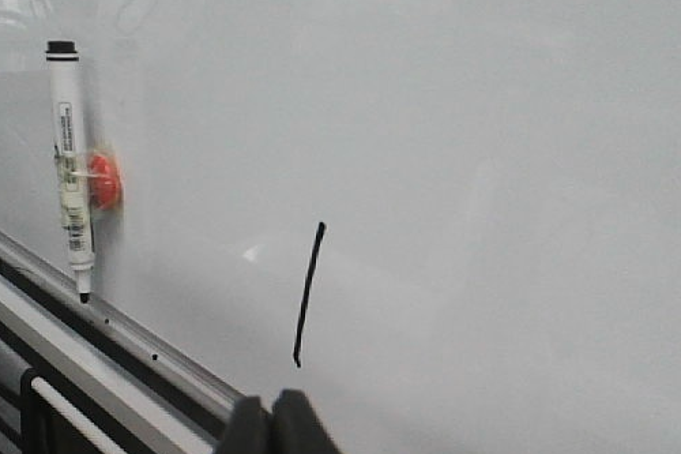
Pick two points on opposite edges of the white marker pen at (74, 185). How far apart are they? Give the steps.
Actual span ≈ 13.8 cm
Endpoints: (61, 41), (85, 302)
Span in the image = √((85 − 61)² + (302 − 41)²) = 262 px
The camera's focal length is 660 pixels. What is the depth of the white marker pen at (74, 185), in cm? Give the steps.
Distance from the camera = focal length × actual span / span in the image = 660 × 13.8 / 262 = 34.8 cm
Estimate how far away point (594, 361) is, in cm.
20.2
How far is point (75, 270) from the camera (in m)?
0.374
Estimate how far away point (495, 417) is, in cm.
23.0
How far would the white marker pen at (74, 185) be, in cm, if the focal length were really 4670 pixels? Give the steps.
Distance from the camera = focal length × actual span / span in the image = 4670 × 13.8 / 262 = 246.0 cm
